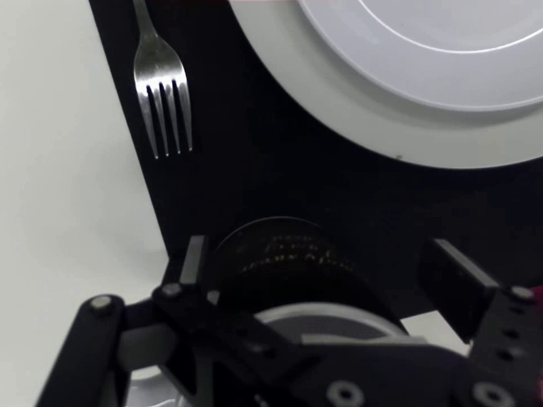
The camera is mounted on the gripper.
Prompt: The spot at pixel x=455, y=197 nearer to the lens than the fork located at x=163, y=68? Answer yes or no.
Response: no

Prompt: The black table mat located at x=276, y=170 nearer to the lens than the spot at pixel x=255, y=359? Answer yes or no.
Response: no

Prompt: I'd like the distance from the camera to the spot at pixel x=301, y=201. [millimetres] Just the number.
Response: 214

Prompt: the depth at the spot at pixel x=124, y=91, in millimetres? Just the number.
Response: 192

